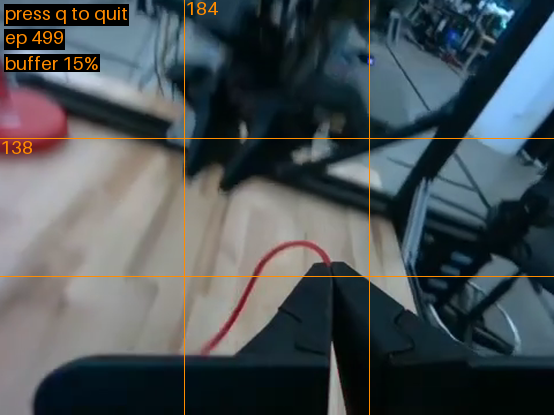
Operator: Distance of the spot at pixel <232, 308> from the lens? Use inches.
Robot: about 17.7 in
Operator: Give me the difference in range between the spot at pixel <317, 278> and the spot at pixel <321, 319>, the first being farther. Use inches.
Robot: about 0.9 in
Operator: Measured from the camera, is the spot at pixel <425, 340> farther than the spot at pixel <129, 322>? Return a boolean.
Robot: false
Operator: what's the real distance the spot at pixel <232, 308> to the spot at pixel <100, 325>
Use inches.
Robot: about 5.6 in
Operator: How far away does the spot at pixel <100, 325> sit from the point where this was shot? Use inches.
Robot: about 15.0 in
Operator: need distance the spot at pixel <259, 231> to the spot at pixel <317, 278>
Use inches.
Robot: about 19.0 in
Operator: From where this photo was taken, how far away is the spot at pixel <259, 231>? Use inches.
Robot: about 22.5 in
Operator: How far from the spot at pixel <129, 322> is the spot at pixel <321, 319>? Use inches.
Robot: about 14.8 in
